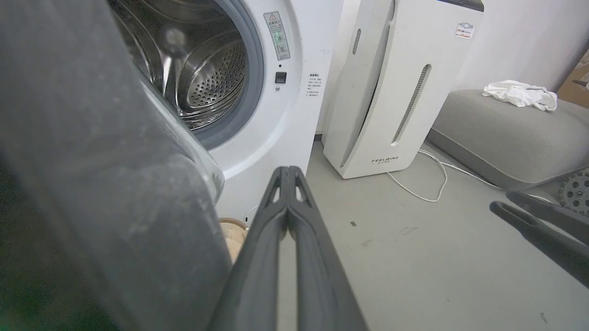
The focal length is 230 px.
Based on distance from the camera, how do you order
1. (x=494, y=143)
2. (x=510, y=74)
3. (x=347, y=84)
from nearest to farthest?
(x=347, y=84)
(x=494, y=143)
(x=510, y=74)

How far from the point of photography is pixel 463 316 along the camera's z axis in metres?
0.564

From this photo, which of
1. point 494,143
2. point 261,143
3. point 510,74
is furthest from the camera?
point 510,74

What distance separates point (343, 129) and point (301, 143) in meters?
0.433

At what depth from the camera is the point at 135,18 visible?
1.933 ft

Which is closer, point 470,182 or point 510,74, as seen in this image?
point 470,182

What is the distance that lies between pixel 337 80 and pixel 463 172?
826 mm

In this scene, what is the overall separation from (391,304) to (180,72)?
914 millimetres

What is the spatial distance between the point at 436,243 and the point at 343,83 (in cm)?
67.3

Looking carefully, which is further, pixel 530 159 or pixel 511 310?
pixel 530 159

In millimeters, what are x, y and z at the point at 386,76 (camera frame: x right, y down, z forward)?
(301, -263, 701)

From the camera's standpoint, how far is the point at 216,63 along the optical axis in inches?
29.13

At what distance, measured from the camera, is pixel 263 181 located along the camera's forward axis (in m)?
0.570

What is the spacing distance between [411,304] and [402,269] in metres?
0.102

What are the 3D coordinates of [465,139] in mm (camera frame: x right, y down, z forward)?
(947, -110, 1190)

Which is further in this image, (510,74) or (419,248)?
(510,74)

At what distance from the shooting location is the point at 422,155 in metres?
1.239

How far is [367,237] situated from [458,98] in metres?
1.004

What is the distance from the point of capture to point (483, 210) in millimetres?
923

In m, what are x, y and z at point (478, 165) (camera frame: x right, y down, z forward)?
(0.988, 0.034, 1.150)

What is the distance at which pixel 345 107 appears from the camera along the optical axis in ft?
2.914

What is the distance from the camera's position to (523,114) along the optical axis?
1.030 metres

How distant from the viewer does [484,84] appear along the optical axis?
1355mm
